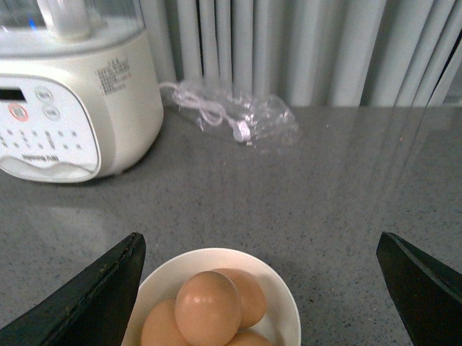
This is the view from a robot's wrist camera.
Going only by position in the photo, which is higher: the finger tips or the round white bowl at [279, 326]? In the photo, the finger tips appear higher than the round white bowl at [279, 326].
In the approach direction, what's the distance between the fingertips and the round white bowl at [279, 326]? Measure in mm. Approximately 47 millimetres.
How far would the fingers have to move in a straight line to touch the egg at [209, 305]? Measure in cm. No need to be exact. 9 centimetres, roughly.
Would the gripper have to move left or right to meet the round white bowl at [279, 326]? Right, no doubt.
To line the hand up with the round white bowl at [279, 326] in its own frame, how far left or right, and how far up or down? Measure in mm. It's 26 millimetres right and 124 millimetres down in the gripper's frame.
